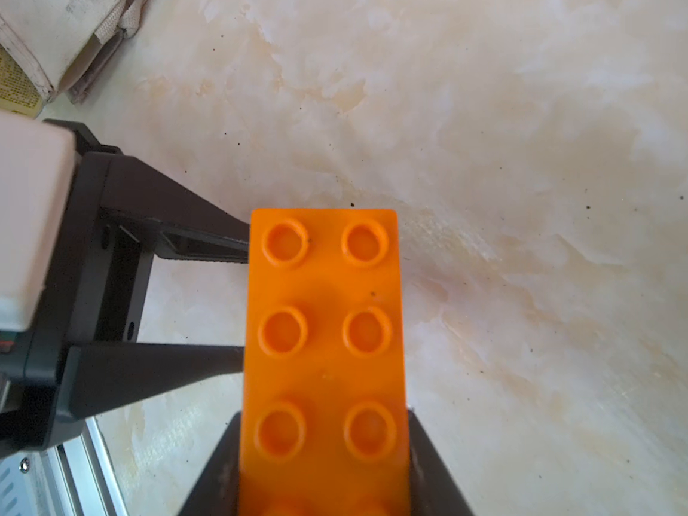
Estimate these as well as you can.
| fingertips → the orange brick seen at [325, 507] | 3cm |
